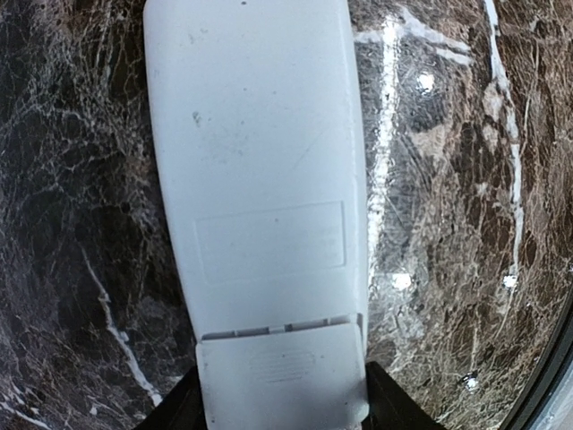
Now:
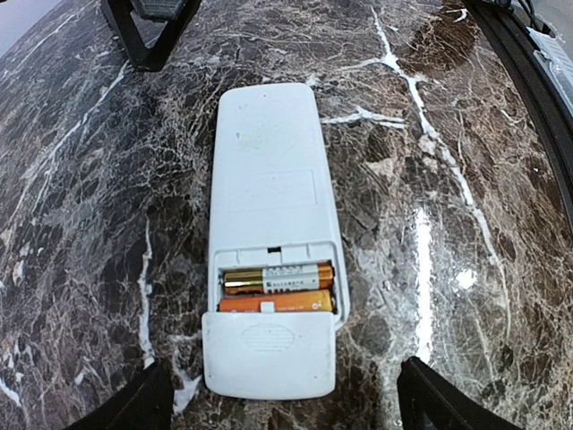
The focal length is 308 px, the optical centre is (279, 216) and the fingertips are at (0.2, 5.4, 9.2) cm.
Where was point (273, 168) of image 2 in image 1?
[275, 201]
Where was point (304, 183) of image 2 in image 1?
[329, 228]
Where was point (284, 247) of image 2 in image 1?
[296, 325]
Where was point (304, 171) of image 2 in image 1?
[330, 205]
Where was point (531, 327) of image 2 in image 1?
[517, 327]
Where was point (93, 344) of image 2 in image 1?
[91, 386]
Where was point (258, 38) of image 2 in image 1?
out of view
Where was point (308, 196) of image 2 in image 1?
[333, 252]
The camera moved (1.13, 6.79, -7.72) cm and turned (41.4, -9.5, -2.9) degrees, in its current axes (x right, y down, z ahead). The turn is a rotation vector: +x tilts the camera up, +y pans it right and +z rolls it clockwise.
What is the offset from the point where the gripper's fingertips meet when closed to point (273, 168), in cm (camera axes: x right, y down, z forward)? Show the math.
Same point in image 1: (275, 201)
Lens distortion: small
With the camera's turn undone = (275, 201) rotated by (-41.4, 9.5, 2.9) degrees = (329, 466)
Shift in y = 466 - 168 = 298 px
Pixels from centre = 466 - 216 = 250 px
Depth = (focal length × move down - pixels from centre × move ahead) / shift = (308 × 6.79 - 250 × (-7.72)) / 298 = (2091.32 - (-1930)) / 298 = 4021.32 / 298 = 13.5 cm
Right of the camera = (x - centre x) × depth / focal length = (273 - 279) × 13.5 / 308 = -0.3 cm
Down from the camera = (y - centre y) × depth / focal length = (168 - 216) × 13.5 / 308 = -2.1 cm
Offset = (right, down, depth) - fingertips = (-0.3, -2.1, 13.5) - (0.2, 5.4, 9.2) = (-0.5, -7.5, 4.3) cm
Is that point where the fingertips would close? no
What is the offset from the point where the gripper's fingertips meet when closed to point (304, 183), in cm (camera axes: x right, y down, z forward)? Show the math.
Same point in image 1: (329, 228)
Lens distortion: small
With the camera's turn undone = (329, 228) rotated by (-41.4, 9.5, 2.9) degrees = (409, 526)
Shift in y = 526 - 183 = 343 px
Pixels from centre = 526 - 216 = 310 px
Depth = (focal length × move down - pixels from centre × move ahead) / shift = (308 × 6.79 - 310 × (-7.72)) / 343 = (2091.32 - (-2393.2)) / 343 = 4484.52 / 343 = 13.1 cm
Right of the camera = (x - centre x) × depth / focal length = (304 - 279) × 13.1 / 308 = 1.1 cm
Down from the camera = (y - centre y) × depth / focal length = (183 - 216) × 13.1 / 308 = -1.4 cm
Offset = (right, down, depth) - fingertips = (1.1, -1.4, 13.1) - (0.2, 5.4, 9.2) = (0.9, -6.8, 3.9) cm
Is that point where the fingertips would close? no
